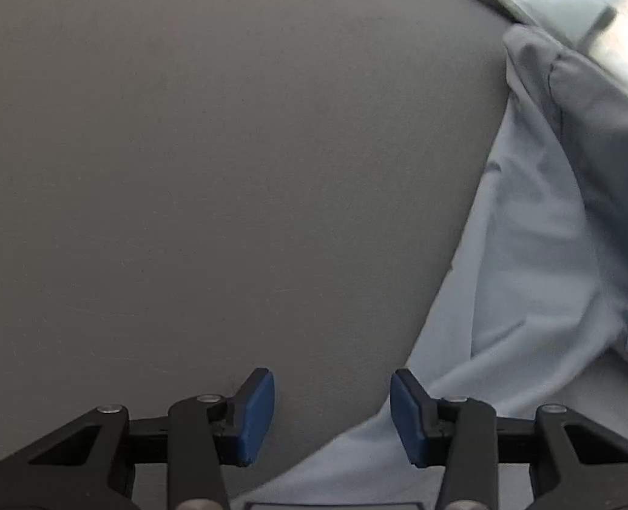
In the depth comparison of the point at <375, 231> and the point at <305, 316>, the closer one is the point at <305, 316>.
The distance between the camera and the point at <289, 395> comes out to 18 centimetres.
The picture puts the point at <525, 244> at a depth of 23 centimetres.
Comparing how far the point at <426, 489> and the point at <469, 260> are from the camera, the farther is the point at <469, 260>.
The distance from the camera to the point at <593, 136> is 24 centimetres.
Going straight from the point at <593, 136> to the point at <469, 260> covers 13 centimetres.
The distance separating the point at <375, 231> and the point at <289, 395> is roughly 10 centimetres.
